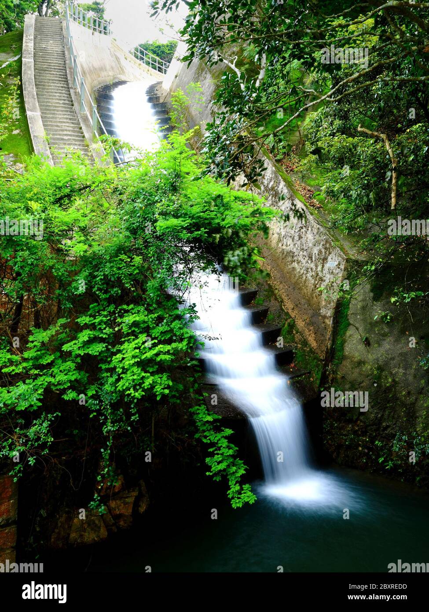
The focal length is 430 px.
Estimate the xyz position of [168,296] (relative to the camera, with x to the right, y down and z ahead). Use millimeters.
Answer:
(-630, -130, 5891)

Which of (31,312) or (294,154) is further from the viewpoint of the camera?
(294,154)

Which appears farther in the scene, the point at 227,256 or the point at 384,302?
the point at 384,302

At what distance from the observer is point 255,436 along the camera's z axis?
300 inches

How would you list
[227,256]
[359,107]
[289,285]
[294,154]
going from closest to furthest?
[227,256]
[359,107]
[289,285]
[294,154]

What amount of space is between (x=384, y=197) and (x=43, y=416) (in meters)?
6.46

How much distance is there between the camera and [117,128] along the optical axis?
18.2 meters

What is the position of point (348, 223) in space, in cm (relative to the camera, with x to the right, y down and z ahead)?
(256, -158, 817)

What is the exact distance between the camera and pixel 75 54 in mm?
19984

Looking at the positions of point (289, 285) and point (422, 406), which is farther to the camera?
point (289, 285)

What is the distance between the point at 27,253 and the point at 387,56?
580 cm

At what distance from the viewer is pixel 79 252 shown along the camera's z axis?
5.52m

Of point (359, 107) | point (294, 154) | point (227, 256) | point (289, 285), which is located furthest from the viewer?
point (294, 154)

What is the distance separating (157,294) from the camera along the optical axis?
5.66 meters

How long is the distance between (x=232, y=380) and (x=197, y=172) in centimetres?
425

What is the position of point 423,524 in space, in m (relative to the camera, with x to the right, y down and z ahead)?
(3.19, 3.32, 6.52)

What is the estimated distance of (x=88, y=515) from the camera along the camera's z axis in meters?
5.85

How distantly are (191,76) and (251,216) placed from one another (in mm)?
15439

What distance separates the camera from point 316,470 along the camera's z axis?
323 inches

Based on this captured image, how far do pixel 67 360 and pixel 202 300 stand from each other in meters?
5.07

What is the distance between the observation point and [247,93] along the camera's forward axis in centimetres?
534

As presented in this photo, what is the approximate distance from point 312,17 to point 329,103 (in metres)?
1.44

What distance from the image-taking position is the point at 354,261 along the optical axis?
859cm
